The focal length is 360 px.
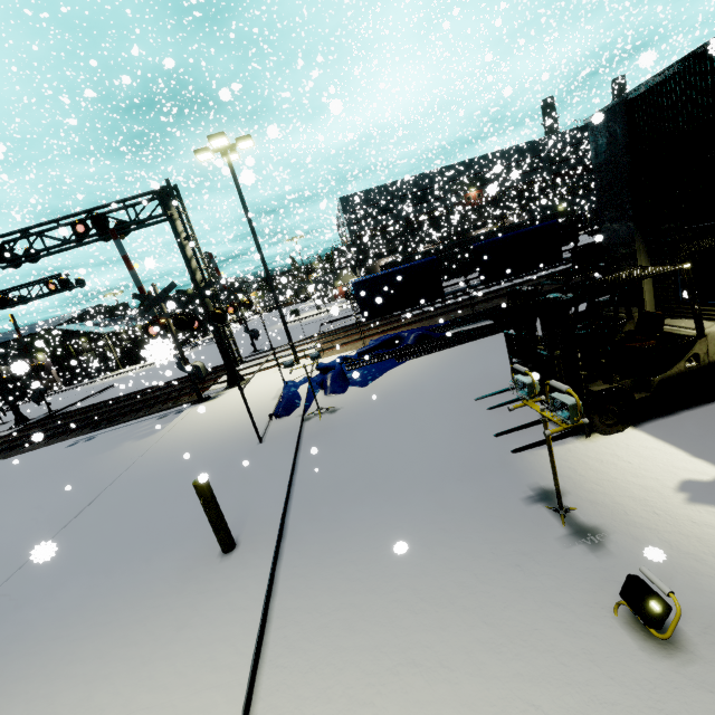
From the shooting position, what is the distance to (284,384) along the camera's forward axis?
1355 cm

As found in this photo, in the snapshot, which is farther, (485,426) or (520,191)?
(520,191)

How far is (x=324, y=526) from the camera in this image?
532cm

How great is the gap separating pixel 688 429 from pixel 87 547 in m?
9.93

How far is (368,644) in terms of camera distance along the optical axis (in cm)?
345

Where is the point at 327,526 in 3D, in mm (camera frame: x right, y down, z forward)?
(-439, 2510, 5301)

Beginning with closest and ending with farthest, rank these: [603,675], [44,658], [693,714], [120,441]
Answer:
[693,714] < [603,675] < [44,658] < [120,441]

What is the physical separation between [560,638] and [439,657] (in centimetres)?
104

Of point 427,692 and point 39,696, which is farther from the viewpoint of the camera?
point 39,696

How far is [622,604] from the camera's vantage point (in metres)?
3.05

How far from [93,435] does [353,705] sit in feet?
59.6

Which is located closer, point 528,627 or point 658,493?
point 528,627

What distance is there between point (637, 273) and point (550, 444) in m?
3.54

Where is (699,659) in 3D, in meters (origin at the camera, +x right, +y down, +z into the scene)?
(2.53, 2.23, 2.64)

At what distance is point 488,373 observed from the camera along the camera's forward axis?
934cm

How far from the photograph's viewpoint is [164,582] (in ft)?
16.1

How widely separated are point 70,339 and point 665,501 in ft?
206

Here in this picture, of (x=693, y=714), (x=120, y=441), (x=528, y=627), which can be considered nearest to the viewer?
(x=693, y=714)

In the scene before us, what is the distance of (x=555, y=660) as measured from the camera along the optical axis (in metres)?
2.89

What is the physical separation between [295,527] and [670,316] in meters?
8.40

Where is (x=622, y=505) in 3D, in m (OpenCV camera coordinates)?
(3.08, 1.72, 4.14)

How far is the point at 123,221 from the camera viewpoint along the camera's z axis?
15344 millimetres

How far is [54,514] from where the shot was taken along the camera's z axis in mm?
9008
